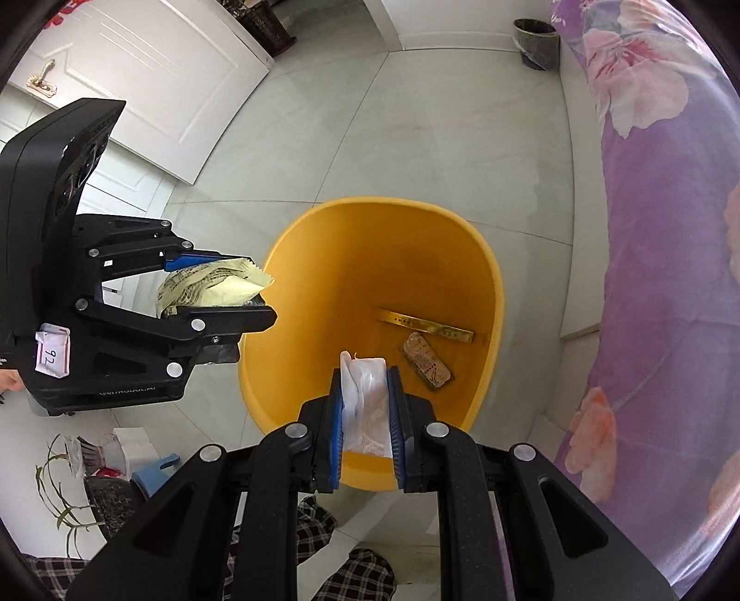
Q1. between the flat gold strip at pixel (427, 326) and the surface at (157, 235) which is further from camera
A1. That's the flat gold strip at pixel (427, 326).

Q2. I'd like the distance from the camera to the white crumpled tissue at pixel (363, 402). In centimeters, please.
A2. Maybe 10.7 centimeters.

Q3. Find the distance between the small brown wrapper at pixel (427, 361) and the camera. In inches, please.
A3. Depth: 15.5 inches.

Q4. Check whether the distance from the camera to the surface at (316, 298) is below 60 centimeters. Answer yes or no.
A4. yes

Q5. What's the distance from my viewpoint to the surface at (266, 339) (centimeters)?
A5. The depth is 26.7 centimeters.

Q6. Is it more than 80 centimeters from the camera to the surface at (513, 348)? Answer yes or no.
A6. no

